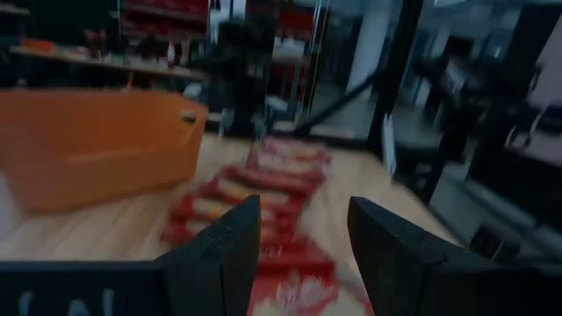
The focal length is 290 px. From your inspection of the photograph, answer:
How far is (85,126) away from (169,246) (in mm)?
279

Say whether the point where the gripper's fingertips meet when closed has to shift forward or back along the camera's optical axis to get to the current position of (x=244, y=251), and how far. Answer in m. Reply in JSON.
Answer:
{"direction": "back", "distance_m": 0.034}

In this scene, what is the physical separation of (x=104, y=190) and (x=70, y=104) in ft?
0.597

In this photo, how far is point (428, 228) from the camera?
1.554 ft

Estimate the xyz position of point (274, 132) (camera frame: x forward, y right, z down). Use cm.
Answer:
(79.0, -2.4, -7.9)

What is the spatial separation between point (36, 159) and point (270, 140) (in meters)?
0.503

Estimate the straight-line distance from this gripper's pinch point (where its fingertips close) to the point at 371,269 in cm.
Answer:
3.3

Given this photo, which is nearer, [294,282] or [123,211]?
[294,282]

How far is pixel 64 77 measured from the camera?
266.1 centimetres

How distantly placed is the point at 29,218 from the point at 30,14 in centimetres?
394.4

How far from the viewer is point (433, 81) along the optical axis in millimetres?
786

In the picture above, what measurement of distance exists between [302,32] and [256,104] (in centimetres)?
337.7

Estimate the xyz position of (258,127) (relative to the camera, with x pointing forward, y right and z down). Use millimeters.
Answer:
(762, -66, -90)

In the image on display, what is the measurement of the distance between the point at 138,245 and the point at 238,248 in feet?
1.032

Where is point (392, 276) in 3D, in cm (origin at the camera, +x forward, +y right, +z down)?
(7.2, 2.8, 2.9)

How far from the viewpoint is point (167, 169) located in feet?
1.425

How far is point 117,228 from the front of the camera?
34.9 centimetres

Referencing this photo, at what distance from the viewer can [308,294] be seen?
28.0 centimetres

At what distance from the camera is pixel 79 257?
0.979 feet

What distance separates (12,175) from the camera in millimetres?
314

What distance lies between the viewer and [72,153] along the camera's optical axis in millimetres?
456

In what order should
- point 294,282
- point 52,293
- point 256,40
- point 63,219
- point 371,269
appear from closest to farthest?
point 52,293 → point 371,269 → point 294,282 → point 63,219 → point 256,40

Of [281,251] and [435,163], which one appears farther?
[435,163]

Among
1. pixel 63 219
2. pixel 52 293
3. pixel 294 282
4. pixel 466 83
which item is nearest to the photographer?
pixel 52 293

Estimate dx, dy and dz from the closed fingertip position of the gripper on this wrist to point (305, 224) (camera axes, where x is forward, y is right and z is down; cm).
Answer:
(31.7, 2.3, 7.5)

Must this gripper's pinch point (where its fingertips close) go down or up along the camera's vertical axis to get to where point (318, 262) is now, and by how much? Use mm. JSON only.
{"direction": "down", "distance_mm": 89}

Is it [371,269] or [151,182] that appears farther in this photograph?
[151,182]
